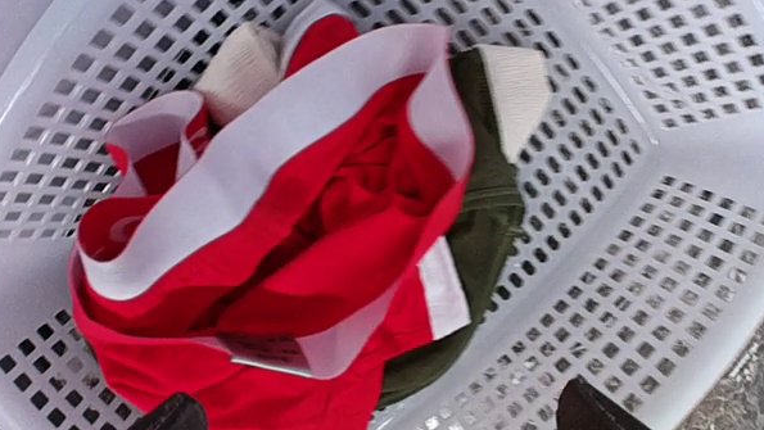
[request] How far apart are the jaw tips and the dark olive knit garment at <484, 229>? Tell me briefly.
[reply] The separation between the fingertips and the dark olive knit garment at <484, 229> measures 0.127 metres.
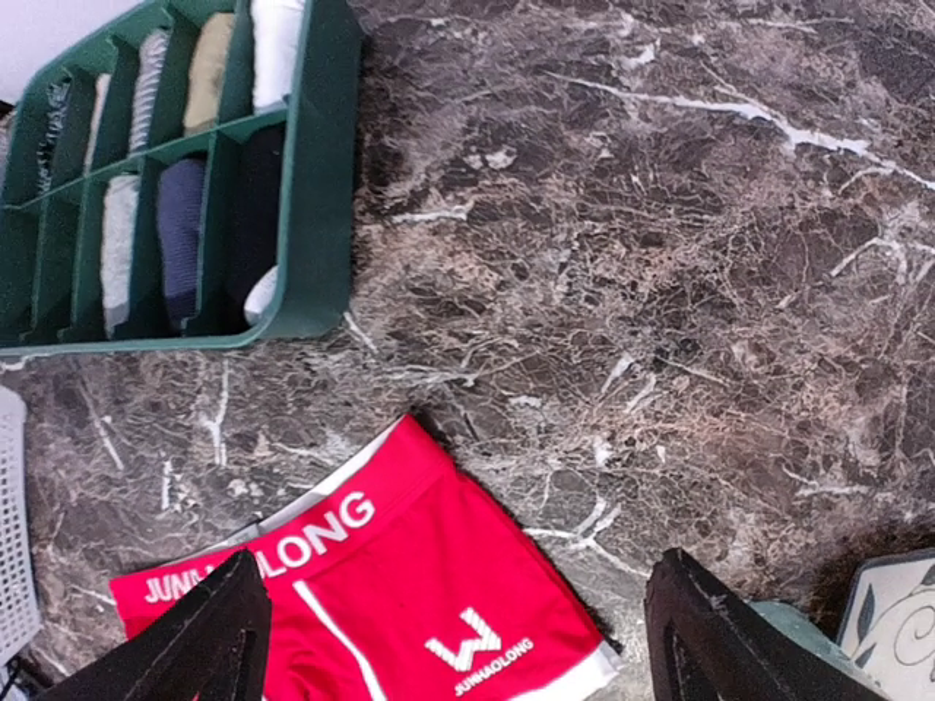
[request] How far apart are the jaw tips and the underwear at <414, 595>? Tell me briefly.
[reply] The separation between the fingertips and the underwear at <414, 595> measures 0.186 metres.
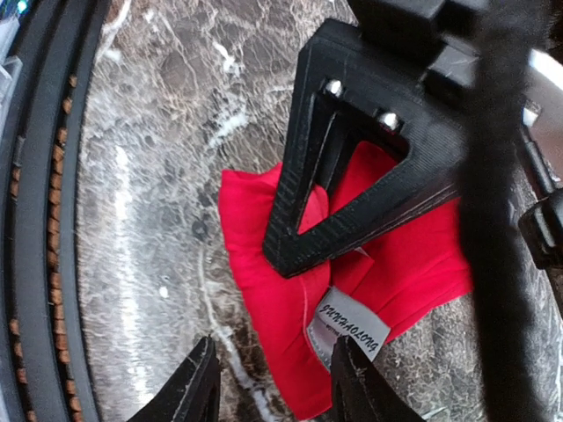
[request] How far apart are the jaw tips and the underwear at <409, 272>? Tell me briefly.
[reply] The separation between the fingertips and the underwear at <409, 272> measures 0.073 metres.
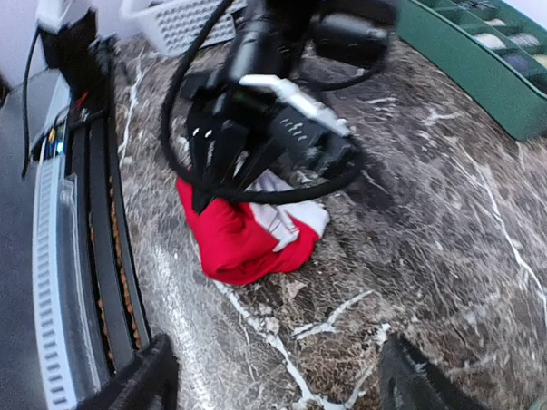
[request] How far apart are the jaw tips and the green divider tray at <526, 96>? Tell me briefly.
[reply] The separation between the fingertips and the green divider tray at <526, 96> measures 0.365 metres.
